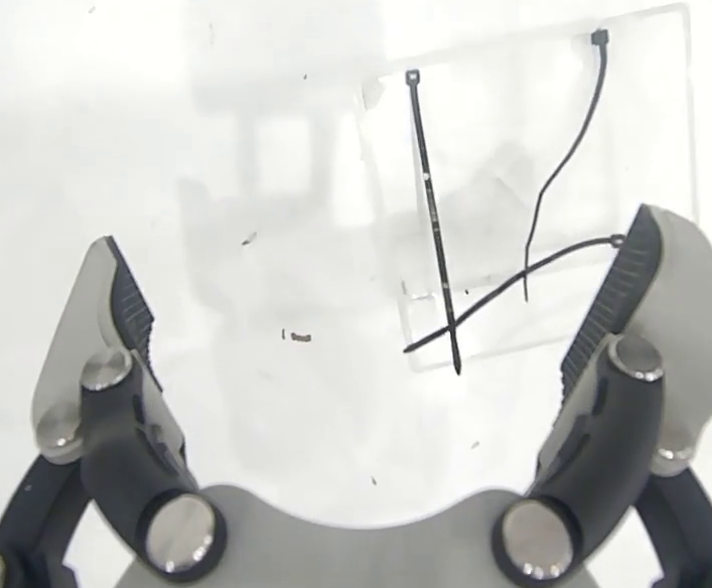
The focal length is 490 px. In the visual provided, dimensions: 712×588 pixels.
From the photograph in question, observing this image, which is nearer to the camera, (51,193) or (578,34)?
(578,34)

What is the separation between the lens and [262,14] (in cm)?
15.0

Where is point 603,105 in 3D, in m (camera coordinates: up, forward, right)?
(0.066, 0.162, 0.089)

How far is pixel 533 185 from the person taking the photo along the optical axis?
17.4 centimetres

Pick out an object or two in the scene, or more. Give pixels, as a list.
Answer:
- clear shallow tray (681, 102)

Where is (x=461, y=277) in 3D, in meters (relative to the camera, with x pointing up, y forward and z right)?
(0.007, 0.188, 0.043)

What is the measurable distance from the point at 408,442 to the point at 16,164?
0.633ft

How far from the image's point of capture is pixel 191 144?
0.550 feet

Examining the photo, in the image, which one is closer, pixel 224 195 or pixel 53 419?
pixel 53 419

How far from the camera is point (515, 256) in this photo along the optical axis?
0.606 ft

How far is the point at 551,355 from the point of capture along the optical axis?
201 mm

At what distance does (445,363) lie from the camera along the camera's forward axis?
0.666 ft

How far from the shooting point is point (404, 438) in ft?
0.71

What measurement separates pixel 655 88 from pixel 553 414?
0.441ft

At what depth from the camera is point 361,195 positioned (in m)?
0.17

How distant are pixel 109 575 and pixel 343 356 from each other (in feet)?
0.55

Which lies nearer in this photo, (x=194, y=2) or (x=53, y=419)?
(x=53, y=419)

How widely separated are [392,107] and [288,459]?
155 millimetres
